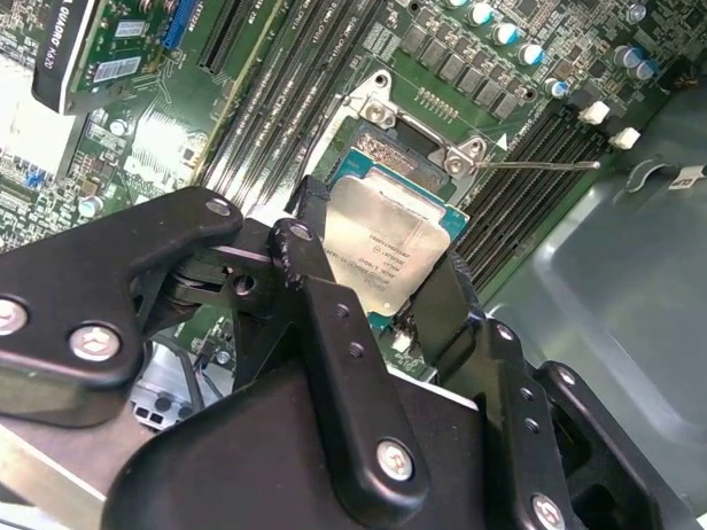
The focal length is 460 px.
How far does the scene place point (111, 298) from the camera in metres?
0.07

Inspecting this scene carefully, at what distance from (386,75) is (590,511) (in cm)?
17.9

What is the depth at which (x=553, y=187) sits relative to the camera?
231 millimetres

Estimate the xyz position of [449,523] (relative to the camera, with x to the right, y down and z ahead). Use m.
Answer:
(0.014, 0.038, 0.066)

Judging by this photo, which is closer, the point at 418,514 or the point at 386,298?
the point at 418,514

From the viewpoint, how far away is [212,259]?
0.10 meters

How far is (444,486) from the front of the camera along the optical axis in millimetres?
72

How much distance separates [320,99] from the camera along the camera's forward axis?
0.21 m

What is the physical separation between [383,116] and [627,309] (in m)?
0.13

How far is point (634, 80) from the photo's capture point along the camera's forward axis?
0.21m

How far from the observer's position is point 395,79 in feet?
0.68

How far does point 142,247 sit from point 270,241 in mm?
35

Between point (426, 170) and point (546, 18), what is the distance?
8.3cm

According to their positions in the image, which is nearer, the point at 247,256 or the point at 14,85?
the point at 247,256

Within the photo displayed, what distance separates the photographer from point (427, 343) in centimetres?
14.2

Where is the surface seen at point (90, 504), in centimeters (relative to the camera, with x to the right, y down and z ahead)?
(-3.2, 2.9, 5.5)

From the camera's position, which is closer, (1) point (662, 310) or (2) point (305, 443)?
(2) point (305, 443)

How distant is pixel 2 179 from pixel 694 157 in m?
0.32

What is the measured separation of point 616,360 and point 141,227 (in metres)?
0.17

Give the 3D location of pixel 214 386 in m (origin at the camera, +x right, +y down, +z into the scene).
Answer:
(-0.092, 0.079, 0.297)

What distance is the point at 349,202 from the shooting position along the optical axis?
144 millimetres

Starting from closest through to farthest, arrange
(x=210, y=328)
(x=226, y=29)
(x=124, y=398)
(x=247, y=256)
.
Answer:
(x=124, y=398) → (x=247, y=256) → (x=226, y=29) → (x=210, y=328)

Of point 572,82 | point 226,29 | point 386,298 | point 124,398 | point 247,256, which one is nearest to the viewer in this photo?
point 124,398
